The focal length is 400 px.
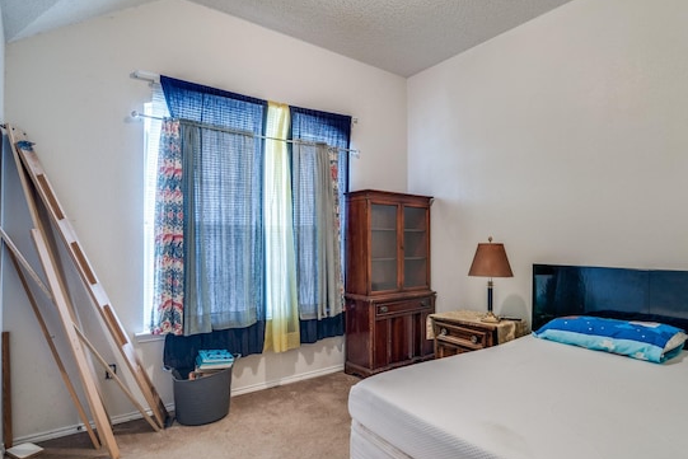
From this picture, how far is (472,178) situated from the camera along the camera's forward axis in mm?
3631

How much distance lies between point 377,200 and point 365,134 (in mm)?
804

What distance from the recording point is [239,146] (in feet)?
10.4

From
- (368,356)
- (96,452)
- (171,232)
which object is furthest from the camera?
(368,356)

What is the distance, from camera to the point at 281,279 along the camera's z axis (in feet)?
11.1

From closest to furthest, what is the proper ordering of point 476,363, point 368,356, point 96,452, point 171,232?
point 476,363 < point 96,452 < point 171,232 < point 368,356

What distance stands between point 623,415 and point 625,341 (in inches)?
34.9

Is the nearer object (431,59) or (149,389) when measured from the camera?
(149,389)

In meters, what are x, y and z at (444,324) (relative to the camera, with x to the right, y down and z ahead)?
(0.82, 0.77, 3.21)

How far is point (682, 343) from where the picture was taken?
2088 mm

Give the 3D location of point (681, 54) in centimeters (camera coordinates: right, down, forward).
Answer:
(203, -105, 234)

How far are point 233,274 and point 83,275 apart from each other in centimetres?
95

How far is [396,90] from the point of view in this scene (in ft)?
14.1

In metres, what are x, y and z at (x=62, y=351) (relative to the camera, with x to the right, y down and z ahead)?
(-1.76, 0.77, 2.61)

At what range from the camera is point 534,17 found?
10.3 ft

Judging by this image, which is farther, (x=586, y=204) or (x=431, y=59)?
(x=431, y=59)

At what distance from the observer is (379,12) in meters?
3.13

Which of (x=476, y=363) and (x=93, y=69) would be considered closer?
(x=476, y=363)

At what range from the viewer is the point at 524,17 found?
3.14 m

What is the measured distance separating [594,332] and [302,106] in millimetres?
2853

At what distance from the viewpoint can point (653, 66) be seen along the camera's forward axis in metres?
2.46

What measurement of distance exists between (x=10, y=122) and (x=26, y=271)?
0.89 m

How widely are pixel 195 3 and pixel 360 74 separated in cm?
159
